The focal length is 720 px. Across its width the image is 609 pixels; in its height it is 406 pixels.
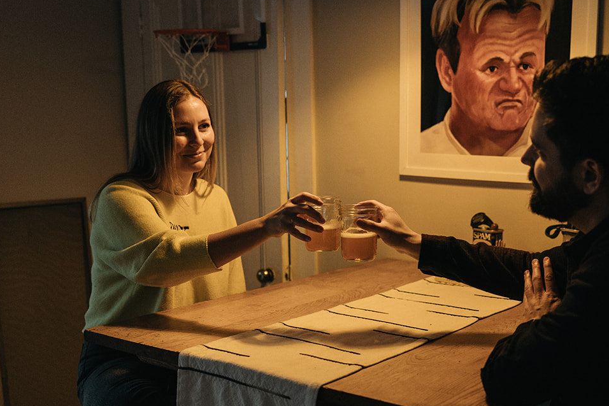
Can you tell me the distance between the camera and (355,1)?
270 centimetres

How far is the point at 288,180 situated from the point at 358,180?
1.01ft

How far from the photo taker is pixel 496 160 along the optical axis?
238 centimetres

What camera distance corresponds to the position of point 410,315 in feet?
5.89

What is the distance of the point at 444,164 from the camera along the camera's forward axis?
8.22 ft

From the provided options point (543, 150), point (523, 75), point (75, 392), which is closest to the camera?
point (543, 150)

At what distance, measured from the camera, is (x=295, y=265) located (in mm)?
2904

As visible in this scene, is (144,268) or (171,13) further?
(171,13)

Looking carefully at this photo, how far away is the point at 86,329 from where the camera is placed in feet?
5.74

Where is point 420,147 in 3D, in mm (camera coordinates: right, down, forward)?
(420, -200, 2563)

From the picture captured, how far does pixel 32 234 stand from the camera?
312 centimetres

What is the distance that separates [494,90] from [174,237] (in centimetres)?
116

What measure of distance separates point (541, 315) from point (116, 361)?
44.7 inches

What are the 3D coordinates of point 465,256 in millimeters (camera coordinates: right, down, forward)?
(418, 138, 1817)

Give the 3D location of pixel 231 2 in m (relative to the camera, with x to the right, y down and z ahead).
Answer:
(-0.29, -0.81, 3.01)

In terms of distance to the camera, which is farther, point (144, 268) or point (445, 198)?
point (445, 198)

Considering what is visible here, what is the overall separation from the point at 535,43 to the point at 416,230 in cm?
78

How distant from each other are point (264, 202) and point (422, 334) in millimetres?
1468

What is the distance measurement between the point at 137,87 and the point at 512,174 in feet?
5.97

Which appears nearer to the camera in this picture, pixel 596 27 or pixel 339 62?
pixel 596 27

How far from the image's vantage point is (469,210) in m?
2.47

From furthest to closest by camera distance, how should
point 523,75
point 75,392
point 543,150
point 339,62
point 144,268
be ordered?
1. point 75,392
2. point 339,62
3. point 523,75
4. point 144,268
5. point 543,150

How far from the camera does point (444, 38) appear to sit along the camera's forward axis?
246cm
